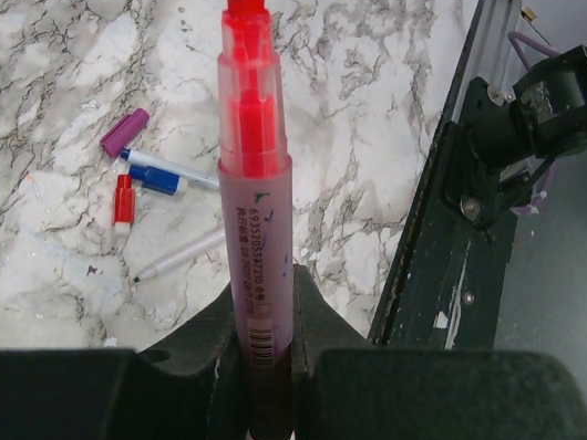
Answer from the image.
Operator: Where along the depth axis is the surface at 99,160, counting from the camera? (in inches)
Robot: 11.5 in.
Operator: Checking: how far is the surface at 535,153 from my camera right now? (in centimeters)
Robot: 42.8 cm.
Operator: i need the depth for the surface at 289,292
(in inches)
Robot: 3.1 in.
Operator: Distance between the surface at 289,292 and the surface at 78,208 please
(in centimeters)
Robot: 24.3 cm.
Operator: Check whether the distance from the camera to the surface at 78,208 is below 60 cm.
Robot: Yep.
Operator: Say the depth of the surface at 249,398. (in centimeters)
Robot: 8.5 cm.
